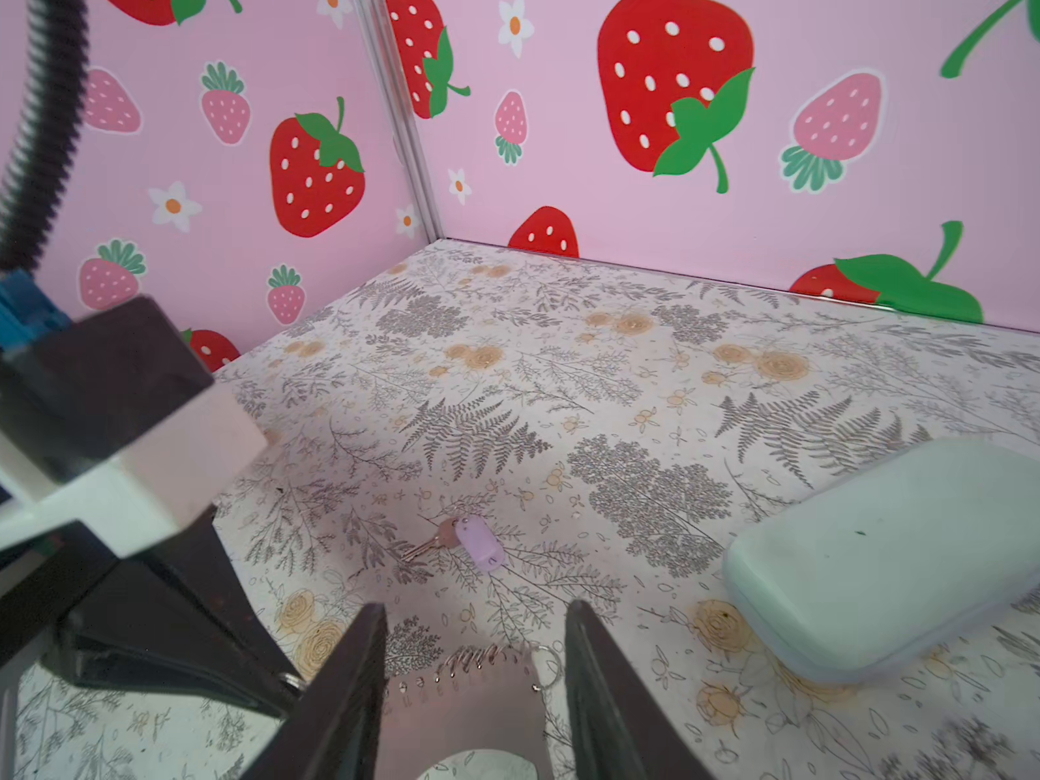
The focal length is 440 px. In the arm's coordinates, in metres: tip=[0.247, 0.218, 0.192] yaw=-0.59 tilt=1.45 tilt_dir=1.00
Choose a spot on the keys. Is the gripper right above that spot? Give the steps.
Keys: pixel (476, 542)
Going straight down, the gripper lands: below the image
Offset right in the image: about -0.035 m
Offset up in the image: about 0.156 m
Image right, in the arm's axes = (cos(yaw), sin(yaw)) = (cos(-0.59), sin(-0.59)) = (0.831, -0.556)
Image up, in the arm's axes = (-sin(yaw), cos(yaw)) = (0.556, 0.831)
Move = offset right * image right + offset up * image up = -0.035 * (0.831, -0.556) + 0.156 * (0.556, 0.831) = (0.058, 0.149) m
New position = tip + move = (0.247, 0.218) + (0.058, 0.149) = (0.305, 0.367) m
Distance to move = sqrt(0.058^2 + 0.149^2) = 0.160 m
Lined up (within 0.02 m)? 0.160 >= 0.02, so no
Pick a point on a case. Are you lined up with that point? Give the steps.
Case: pixel (907, 553)
Going straight down, the gripper lands: below the image
Offset right in the image: about 0.187 m
Offset up in the image: about 0.078 m
Image right, in the arm's axes = (cos(yaw), sin(yaw)) = (cos(-0.59), sin(-0.59)) = (0.831, -0.556)
Image up, in the arm's axes = (-sin(yaw), cos(yaw)) = (0.556, 0.831)
Move = offset right * image right + offset up * image up = 0.187 * (0.831, -0.556) + 0.078 * (0.556, 0.831) = (0.199, -0.039) m
New position = tip + move = (0.247, 0.218) + (0.199, -0.039) = (0.446, 0.179) m
Distance to move = sqrt(0.199^2 + (-0.039)^2) = 0.203 m
Lined up (within 0.02 m)? 0.203 >= 0.02, so no
